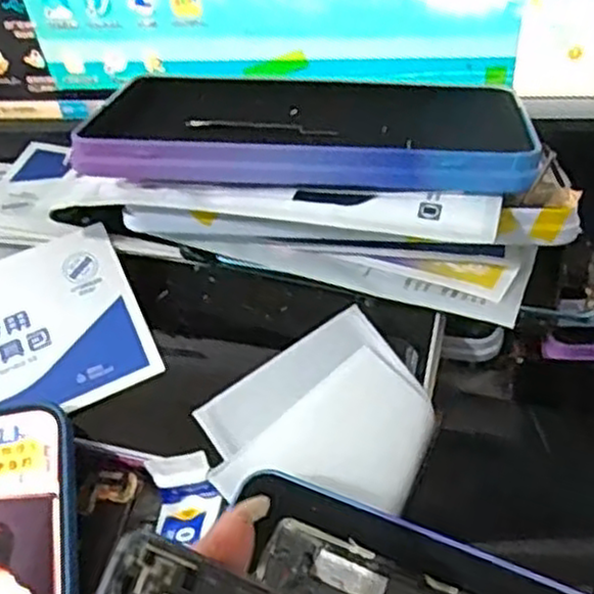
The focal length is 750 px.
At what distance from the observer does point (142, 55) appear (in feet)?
1.227

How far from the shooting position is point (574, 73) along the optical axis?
0.351m

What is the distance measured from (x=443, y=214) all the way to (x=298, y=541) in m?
0.131

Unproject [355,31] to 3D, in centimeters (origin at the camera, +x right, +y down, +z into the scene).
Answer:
(2.8, -12.6, 35.3)

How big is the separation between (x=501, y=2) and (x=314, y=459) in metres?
0.216

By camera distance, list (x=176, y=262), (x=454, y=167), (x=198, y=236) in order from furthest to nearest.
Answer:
(x=176, y=262), (x=198, y=236), (x=454, y=167)

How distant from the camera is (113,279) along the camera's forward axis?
34.1 centimetres

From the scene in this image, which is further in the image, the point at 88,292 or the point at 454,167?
the point at 88,292

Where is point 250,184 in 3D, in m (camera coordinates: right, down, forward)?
(-0.019, -0.046, 0.305)

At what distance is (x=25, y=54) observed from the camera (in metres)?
0.383

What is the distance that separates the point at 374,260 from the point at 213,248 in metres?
0.070

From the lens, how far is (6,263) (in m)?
0.343

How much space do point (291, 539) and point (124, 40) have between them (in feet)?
0.830

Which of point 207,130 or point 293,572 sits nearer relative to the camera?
point 293,572

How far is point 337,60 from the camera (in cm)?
36.5

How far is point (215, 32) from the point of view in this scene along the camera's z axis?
360 millimetres

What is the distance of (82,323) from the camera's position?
1.094 feet

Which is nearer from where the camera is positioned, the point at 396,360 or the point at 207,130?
the point at 396,360

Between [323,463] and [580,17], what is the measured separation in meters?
0.226

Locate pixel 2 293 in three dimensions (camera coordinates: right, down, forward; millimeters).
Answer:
(-132, -1, 338)

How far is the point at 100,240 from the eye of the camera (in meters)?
0.349

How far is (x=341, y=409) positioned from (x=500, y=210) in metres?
0.099

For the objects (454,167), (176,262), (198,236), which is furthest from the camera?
(176,262)
